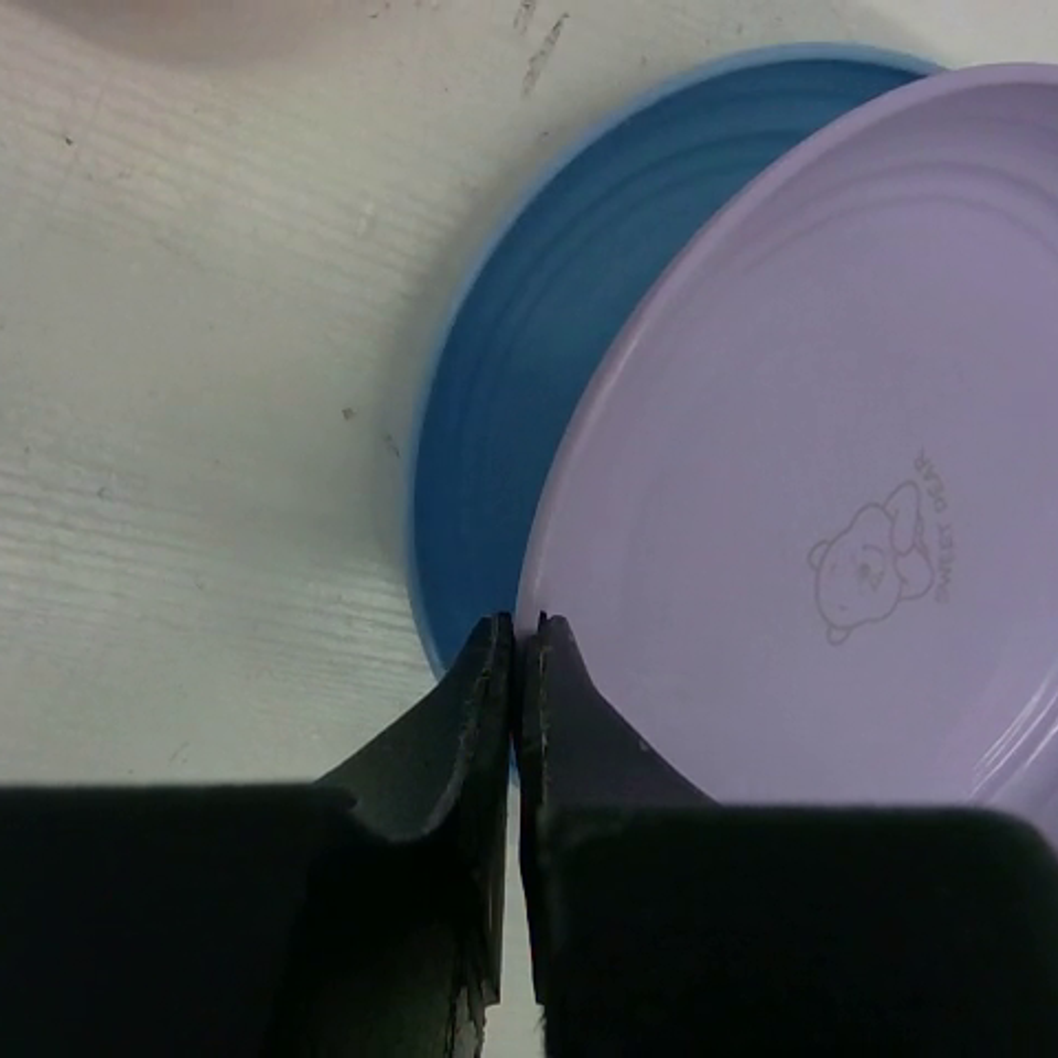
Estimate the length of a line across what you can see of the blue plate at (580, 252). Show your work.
Actual size ≈ 14.2 cm
Opposite edges: (408, 542), (796, 47)
Size in the image = √((796 − 408)² + (542 − 47)²) = 629 px
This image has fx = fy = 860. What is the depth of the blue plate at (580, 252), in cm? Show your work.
Depth = focal length × actual size / size in the image = 860 × 14.2 / 629 = 19.4 cm
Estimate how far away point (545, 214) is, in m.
0.192
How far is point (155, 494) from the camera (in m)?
0.189
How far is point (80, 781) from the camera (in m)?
0.200
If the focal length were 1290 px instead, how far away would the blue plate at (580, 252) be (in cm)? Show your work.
Depth = focal length × actual size / size in the image = 1290 × 14.2 / 629 = 29.1 cm
